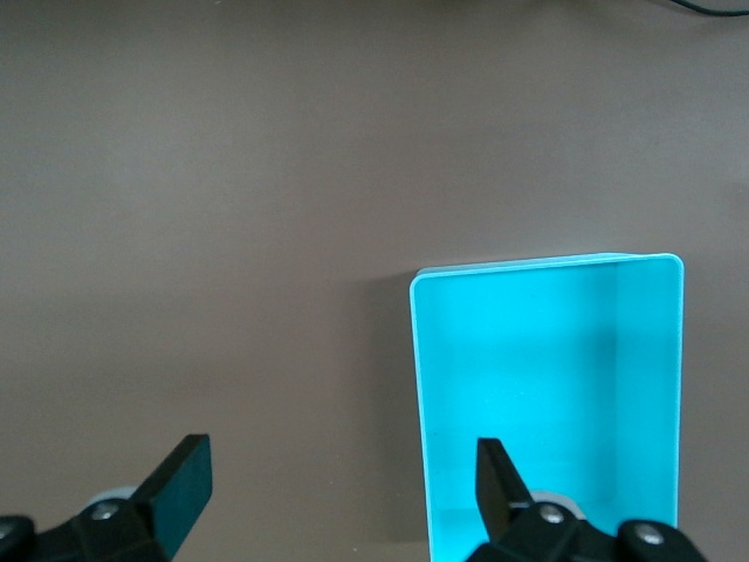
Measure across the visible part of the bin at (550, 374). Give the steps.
Real size ≈ 26.4 cm
Edges: (419, 416), (681, 395)
Size in the image = √((681 - 419)² + (416 - 395)²) = 263 px
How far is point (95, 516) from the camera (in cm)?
10.2
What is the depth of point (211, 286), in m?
0.511
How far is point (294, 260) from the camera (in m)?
0.502
